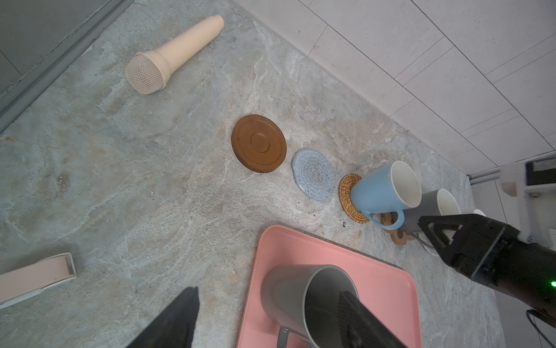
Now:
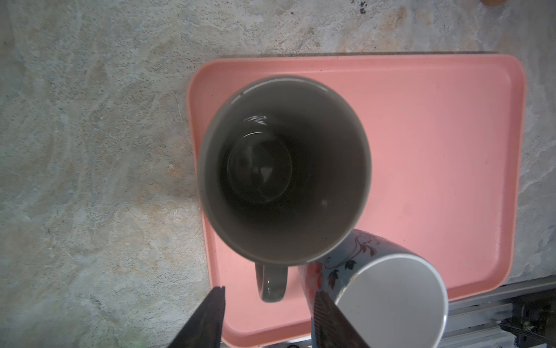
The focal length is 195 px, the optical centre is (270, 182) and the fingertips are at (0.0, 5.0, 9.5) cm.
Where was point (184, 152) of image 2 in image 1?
[244, 266]
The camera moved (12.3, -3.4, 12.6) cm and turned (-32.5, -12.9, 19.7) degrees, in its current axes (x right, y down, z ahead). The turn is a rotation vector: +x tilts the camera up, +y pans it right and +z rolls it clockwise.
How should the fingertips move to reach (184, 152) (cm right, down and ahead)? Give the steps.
Same point in image 1: (244, 266)
Lens distortion: small
With the camera's turn undone = (244, 266) rotated by (32.5, 12.9, -19.7) degrees = (298, 148)
Shift in x = 298 - 184 = 114 px
Pixels from centre = 298 - 270 = 28 px
Depth = (focal length * move right - pixels from centre * move ahead) / shift = (195 * 12.3 - 28 * 12.6) / 114 = (2398.5 - 352.8) / 114 = 2045.7 / 114 = 17.9 cm
Right of the camera ≈ -7.9 cm
Down from the camera ≈ -2.5 cm
From the fingertips = (right, down, depth) - fingertips = (-7.9, -2.5, 17.9) - (0.0, 5.0, 9.5) = (-7.9, -7.5, 8.4) cm
If I closed now, would that point be between the fingertips? no
